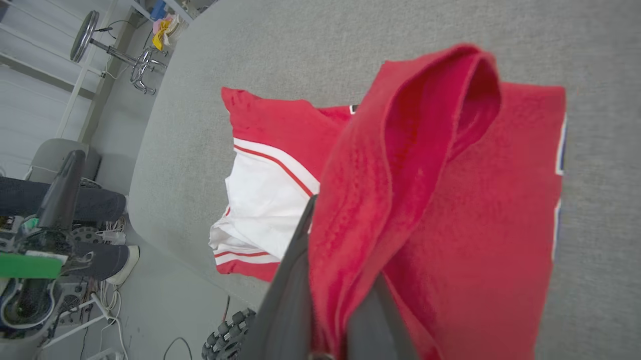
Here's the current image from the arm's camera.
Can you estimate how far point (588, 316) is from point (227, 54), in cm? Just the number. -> 46.1
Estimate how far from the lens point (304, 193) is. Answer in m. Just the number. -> 0.205
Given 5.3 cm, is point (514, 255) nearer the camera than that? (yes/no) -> no
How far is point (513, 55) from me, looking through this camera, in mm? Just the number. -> 158
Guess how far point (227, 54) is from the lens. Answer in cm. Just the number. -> 37.4
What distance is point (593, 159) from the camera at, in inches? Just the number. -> 5.0
